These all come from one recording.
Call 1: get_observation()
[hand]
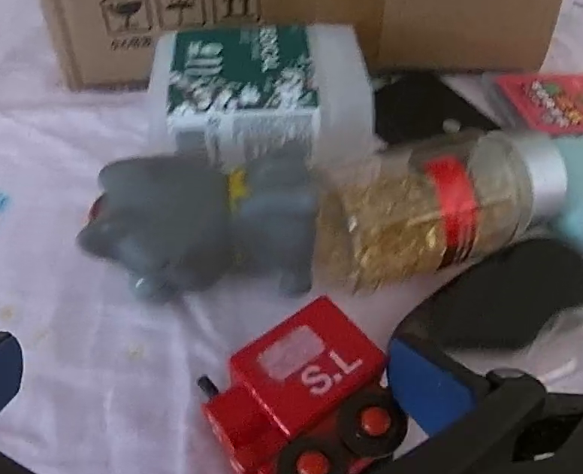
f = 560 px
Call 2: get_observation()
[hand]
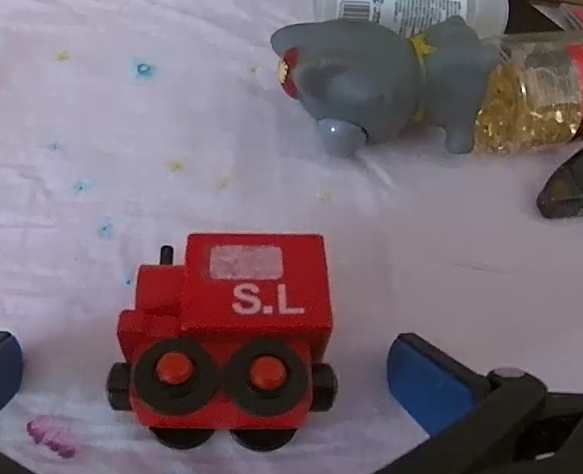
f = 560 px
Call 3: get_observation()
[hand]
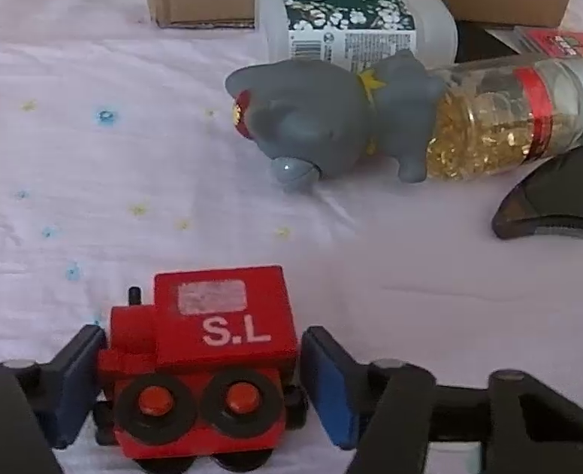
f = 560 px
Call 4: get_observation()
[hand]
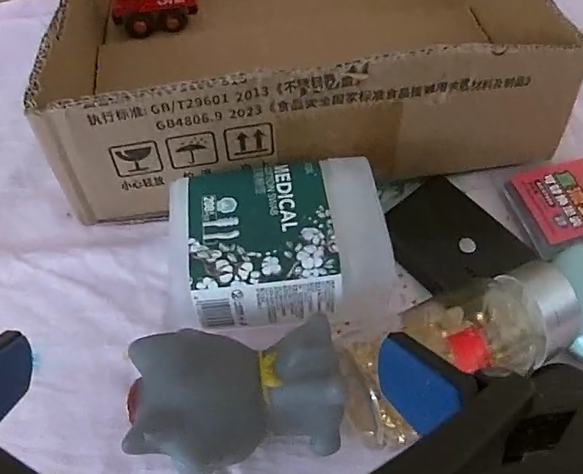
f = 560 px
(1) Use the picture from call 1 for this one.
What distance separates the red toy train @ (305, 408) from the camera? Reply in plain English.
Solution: 14.0cm.
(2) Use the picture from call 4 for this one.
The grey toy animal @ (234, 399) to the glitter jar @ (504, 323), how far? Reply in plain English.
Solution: They're about 9.5cm apart.
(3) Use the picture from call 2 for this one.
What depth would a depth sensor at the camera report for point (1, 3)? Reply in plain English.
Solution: Depth: 22.7cm.
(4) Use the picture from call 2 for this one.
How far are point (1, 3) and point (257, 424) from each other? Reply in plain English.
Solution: The distance is about 22.9cm.
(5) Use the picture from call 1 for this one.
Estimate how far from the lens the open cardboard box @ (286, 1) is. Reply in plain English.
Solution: Its depth is about 22.6cm.
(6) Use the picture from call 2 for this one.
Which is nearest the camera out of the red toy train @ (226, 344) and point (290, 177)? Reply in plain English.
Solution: The red toy train @ (226, 344) is closer.
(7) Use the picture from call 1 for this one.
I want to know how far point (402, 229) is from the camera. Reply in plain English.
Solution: Around 16.8cm.
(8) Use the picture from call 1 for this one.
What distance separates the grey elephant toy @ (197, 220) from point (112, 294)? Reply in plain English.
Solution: Around 4.8cm.
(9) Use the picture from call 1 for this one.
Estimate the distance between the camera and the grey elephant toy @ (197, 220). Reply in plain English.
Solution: 16.4cm from the camera.
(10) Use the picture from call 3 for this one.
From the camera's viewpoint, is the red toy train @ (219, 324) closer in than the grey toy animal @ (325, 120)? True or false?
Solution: true
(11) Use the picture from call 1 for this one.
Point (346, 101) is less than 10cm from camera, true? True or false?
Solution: false
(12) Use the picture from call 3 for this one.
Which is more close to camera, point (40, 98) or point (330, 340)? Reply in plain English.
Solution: Looks like point (330, 340).
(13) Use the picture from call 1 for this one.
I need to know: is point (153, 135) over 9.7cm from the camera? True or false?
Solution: true
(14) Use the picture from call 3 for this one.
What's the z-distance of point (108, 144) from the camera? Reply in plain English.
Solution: That's 21.1cm.
